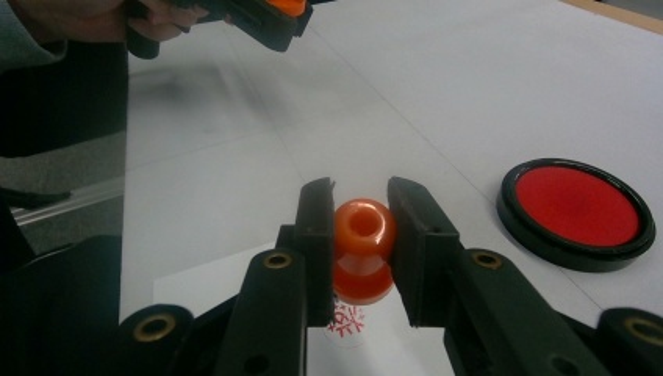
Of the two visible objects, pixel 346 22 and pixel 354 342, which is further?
pixel 346 22

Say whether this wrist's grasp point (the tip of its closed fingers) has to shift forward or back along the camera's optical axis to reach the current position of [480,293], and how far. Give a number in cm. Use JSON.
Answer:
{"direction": "back", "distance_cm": 5.7}

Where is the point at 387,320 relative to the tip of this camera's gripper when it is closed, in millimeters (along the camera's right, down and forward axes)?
(16, 52, 37)

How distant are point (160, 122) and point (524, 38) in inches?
13.97

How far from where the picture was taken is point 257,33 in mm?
213

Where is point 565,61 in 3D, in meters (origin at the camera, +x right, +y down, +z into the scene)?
(0.212, -0.114, 0.305)

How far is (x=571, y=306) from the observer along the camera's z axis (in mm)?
150

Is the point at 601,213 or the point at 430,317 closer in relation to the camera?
the point at 430,317

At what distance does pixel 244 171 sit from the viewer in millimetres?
224

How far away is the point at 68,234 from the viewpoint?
1.055 m

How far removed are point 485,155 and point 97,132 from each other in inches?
50.08

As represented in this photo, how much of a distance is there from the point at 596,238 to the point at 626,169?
0.265 ft

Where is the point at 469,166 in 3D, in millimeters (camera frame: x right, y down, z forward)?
(88, -13, 216)

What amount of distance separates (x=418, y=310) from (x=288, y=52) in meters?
0.327

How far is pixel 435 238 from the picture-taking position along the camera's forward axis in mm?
65

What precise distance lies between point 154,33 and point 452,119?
0.766ft

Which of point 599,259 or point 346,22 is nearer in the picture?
point 599,259

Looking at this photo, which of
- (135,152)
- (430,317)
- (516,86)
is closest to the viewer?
(430,317)

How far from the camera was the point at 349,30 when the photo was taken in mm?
377

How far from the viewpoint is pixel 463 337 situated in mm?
62

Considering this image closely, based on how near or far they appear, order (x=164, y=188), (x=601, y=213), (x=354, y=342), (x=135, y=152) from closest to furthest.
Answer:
(x=354, y=342)
(x=601, y=213)
(x=164, y=188)
(x=135, y=152)

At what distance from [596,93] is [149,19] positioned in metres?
0.346

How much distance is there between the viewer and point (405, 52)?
13.11 inches

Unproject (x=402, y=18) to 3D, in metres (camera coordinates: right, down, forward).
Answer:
(0.084, -0.198, 0.395)

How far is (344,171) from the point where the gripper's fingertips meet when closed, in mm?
108

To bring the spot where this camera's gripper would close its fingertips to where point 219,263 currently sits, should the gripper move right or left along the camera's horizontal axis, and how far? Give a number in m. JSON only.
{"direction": "left", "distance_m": 0.066}

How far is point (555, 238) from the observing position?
15.9cm
